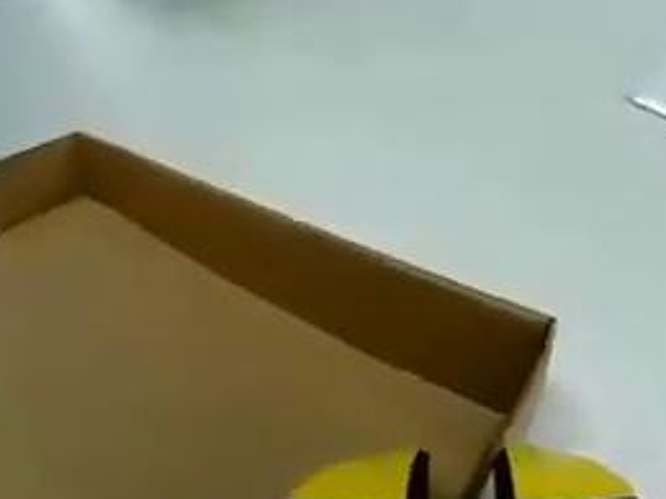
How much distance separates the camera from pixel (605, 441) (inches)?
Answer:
5.9
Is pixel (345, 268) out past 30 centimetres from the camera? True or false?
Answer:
False.
